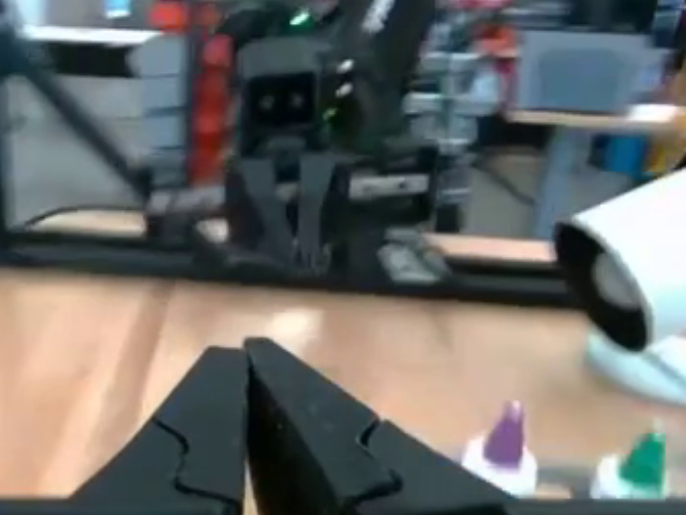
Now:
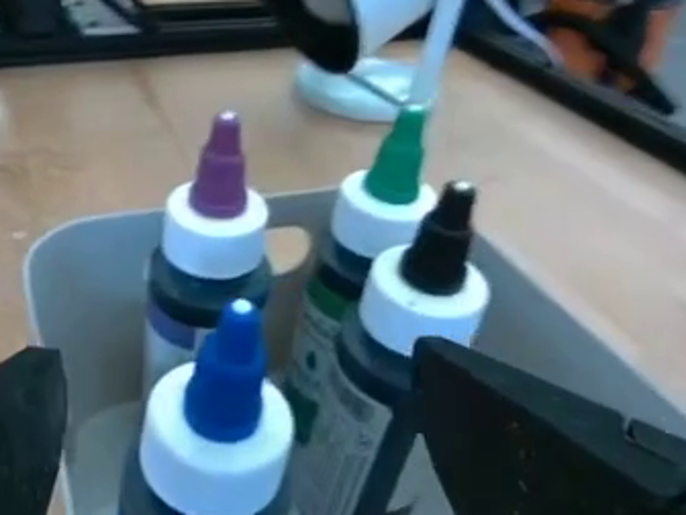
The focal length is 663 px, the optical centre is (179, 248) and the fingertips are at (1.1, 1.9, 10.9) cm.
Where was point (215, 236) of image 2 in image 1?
[496, 483]
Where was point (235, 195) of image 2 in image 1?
[515, 457]
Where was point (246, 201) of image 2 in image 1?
[522, 461]
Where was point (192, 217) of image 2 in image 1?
[485, 469]
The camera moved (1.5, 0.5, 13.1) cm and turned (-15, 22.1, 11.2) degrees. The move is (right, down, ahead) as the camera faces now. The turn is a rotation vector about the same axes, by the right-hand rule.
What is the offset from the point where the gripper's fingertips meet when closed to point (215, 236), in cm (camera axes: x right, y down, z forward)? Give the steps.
Same point in image 1: (496, 483)
Lens distortion: small
Without the rotation = (496, 483) rotated by (15, -22.1, -11.2) degrees = (230, 253)
Parallax in y = 253 - 236 = 17 px
Pixels from centre = 253 - 248 = 5 px
Depth = (focal length * move down - pixels from centre * move ahead) / parallax = (663 * 0.5 - 5 * 13.1) / 17 = (331.5 - 65.5) / 17 = 266 / 17 = 15.6 cm
Right of the camera = (x - centre x) * depth / focal length = (215 - 179) * 15.6 / 663 = 0.8 cm
Down from the camera = (y - centre y) * depth / focal length = (236 - 248) * 15.6 / 663 = -0.3 cm
Offset = (right, down, depth) - fingertips = (0.8, -0.3, 15.6) - (1.1, 1.9, 10.9) = (-0.3, -2.2, 4.7) cm
If I closed now, would that point be between the fingertips? no
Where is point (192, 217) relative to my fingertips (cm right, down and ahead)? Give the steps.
Same point in image 1: (485, 469)
Lens distortion: small, but the shift is too small to rely on once the turn is undone
Depth ~ 16.7 cm
Right of the camera = (x - centre x) * depth / focal length = (192 - 179) * 16.7 / 663 = 0.3 cm
Down from the camera = (y - centre y) * depth / focal length = (217 - 248) * 16.7 / 663 = -0.8 cm
Offset = (right, down, depth) - fingertips = (0.3, -0.8, 16.7) - (1.1, 1.9, 10.9) = (-0.8, -2.7, 5.8) cm
If I closed now, would that point be between the fingertips? no
